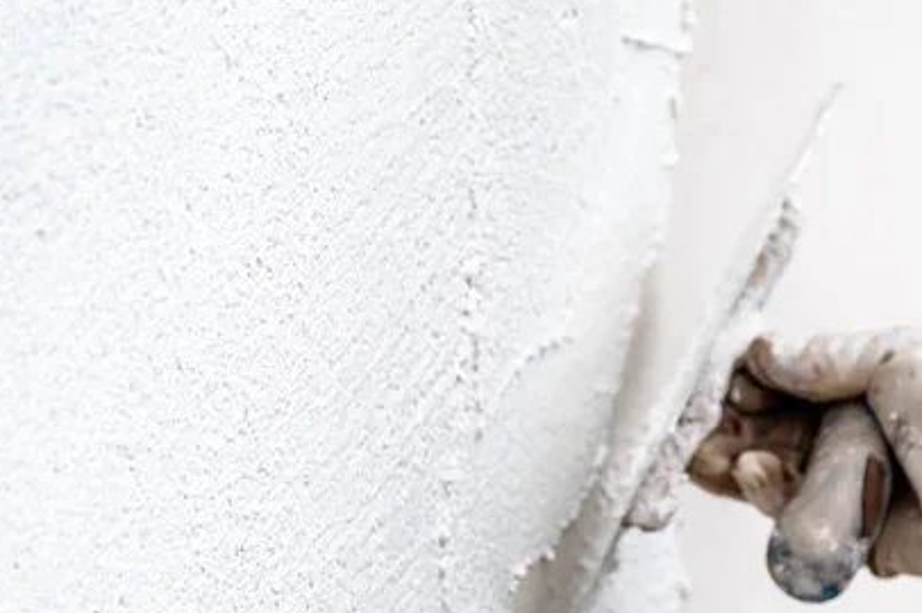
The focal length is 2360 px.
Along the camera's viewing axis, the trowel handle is 87.2cm out.
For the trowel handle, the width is 3.3cm.
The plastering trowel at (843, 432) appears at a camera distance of 91.1cm.
